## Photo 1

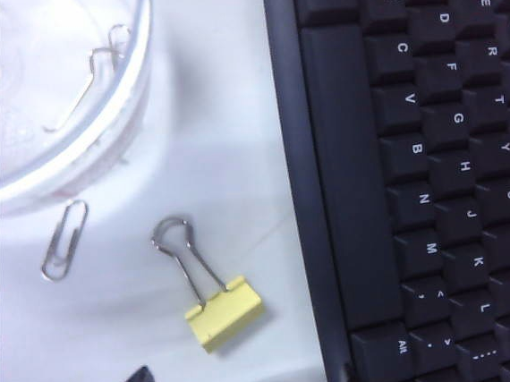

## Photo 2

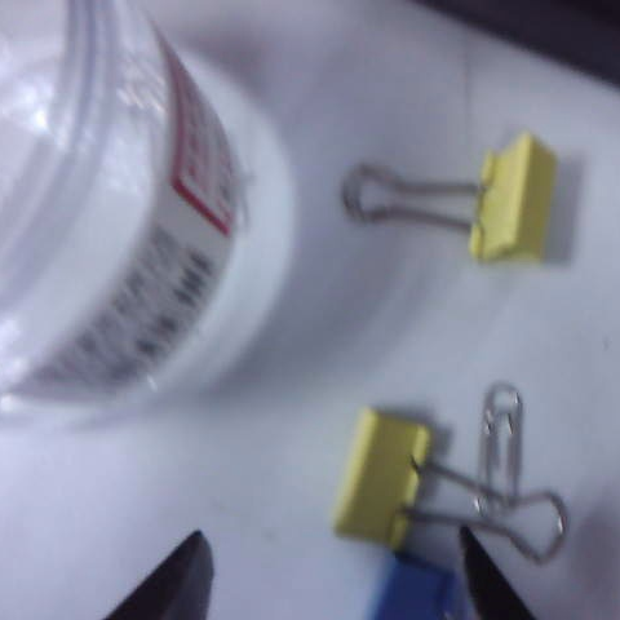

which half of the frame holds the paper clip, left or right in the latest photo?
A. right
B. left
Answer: A
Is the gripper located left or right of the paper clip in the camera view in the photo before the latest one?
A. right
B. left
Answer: A
